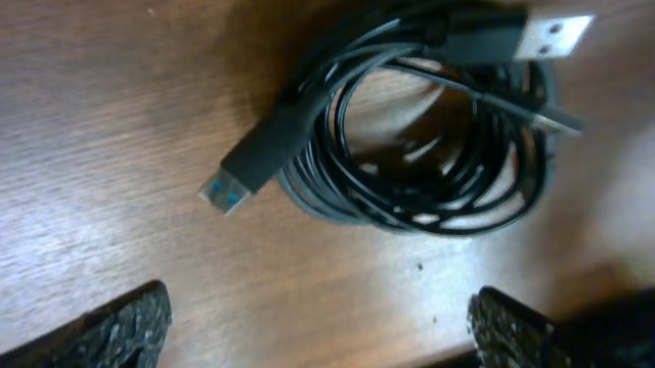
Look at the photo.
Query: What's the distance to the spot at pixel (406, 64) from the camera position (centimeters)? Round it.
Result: roughly 11 centimeters
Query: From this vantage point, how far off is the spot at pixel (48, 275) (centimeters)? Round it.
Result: roughly 14 centimeters
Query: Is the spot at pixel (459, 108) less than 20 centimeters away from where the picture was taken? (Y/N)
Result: Y
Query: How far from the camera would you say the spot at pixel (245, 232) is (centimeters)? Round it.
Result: roughly 15 centimeters
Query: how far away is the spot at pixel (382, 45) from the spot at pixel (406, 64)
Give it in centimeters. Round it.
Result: roughly 2 centimeters
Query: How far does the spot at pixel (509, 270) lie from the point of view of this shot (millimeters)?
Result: roughly 212 millimeters
